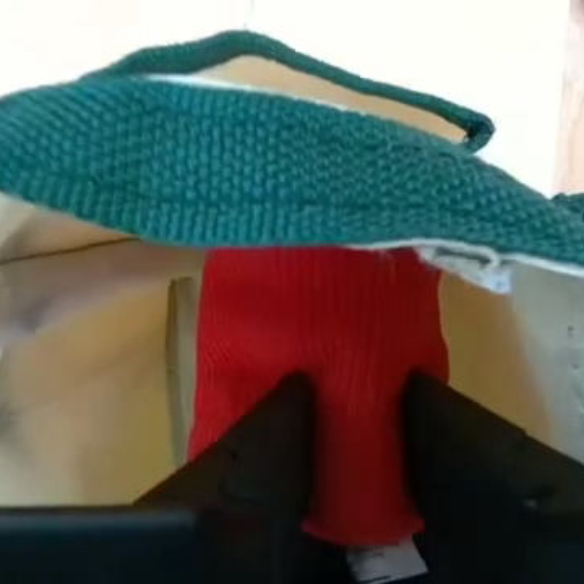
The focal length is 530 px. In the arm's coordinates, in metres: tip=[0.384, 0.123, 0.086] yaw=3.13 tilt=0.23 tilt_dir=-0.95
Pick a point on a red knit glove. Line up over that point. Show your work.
Red knit glove: at (322, 310)
Where the gripper would land: (348, 388)
Error right in the image ≈ -0.004 m
Error up in the image ≈ 0.018 m
Image right, in the arm's axes = (cos(yaw), sin(yaw)) = (cos(3.13), sin(3.13)) = (-1.000, 0.012)
Image up, in the arm's axes = (-sin(yaw), cos(yaw)) = (-0.012, -1.000)
Move = error right × image right + error up × image up = -0.004 × (-1.000, 0.012) + 0.018 × (-0.012, -1.000) = (0.004, -0.018) m
Target = tip + move = (0.384, 0.123) + (0.004, -0.018) = (0.388, 0.105) m
Length of the move = √(0.004² + (-0.018)²) = 0.018 m
Lined up before the move (within 0.02 m)? 0.018 < 0.02, so yes
